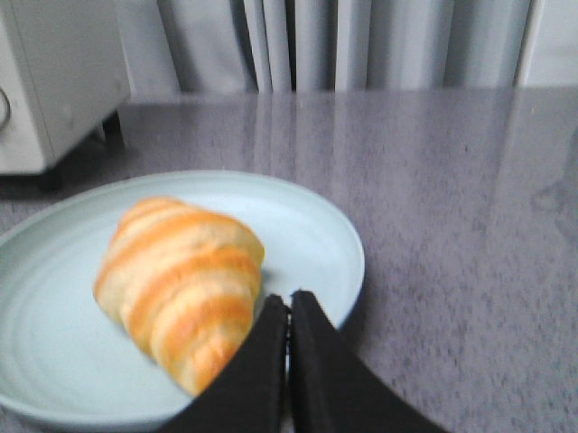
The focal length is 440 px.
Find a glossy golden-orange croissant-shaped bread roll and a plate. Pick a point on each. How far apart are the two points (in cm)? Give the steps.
Glossy golden-orange croissant-shaped bread roll: at (179, 277), depth ≈ 19.9 cm
Plate: at (75, 374), depth ≈ 18.9 cm
Offset across the image ≈ 5.7 cm
Depth offset = 19.9 − 18.9 = 1.0 cm
Total distance = √(offset across the image² + depth offset²) = √(5.7² + 1.0²) = 5.8 cm
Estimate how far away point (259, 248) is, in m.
0.234
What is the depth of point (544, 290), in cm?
24.2
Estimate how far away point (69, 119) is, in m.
0.354
